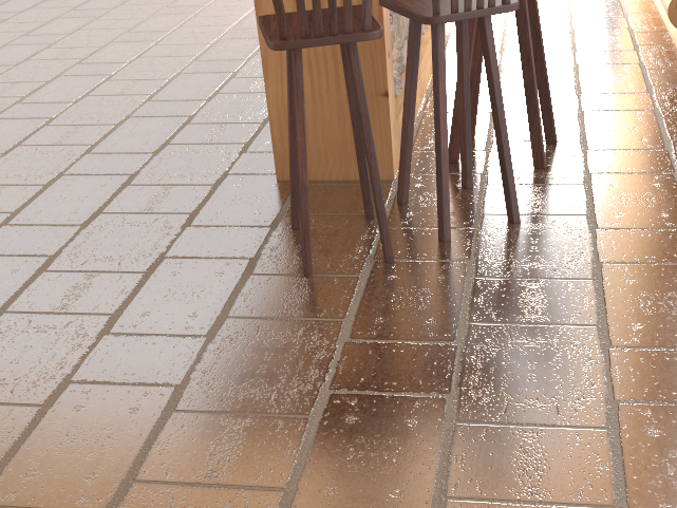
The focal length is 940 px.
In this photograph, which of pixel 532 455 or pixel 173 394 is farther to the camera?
pixel 173 394

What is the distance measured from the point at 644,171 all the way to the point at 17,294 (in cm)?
258

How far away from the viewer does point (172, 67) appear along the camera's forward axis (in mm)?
6087

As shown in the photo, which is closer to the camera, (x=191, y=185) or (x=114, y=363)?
(x=114, y=363)

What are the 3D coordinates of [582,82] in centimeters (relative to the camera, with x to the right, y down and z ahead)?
(135, -95, 512)

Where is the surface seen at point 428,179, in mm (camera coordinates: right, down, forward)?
(395, -330, 4101)

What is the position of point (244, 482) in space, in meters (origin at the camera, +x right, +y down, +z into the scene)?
(-0.24, 0.59, 2.44)

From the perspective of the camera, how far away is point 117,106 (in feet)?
17.8

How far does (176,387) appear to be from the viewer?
9.37ft

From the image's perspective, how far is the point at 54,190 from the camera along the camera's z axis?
4352mm

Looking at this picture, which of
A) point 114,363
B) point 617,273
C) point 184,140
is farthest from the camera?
point 184,140

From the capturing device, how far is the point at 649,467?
2341mm

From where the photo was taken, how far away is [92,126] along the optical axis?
514 centimetres

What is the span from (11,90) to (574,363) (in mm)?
4371

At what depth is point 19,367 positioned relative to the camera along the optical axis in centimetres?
304

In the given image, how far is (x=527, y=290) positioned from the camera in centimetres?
317

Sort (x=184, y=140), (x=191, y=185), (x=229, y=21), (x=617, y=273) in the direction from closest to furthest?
(x=617, y=273) → (x=191, y=185) → (x=184, y=140) → (x=229, y=21)

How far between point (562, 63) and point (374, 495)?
377 centimetres

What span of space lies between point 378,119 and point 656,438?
201cm

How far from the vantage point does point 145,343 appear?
309 centimetres

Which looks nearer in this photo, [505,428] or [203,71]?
[505,428]

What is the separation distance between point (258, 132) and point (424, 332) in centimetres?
214

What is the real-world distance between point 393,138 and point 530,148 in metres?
0.69
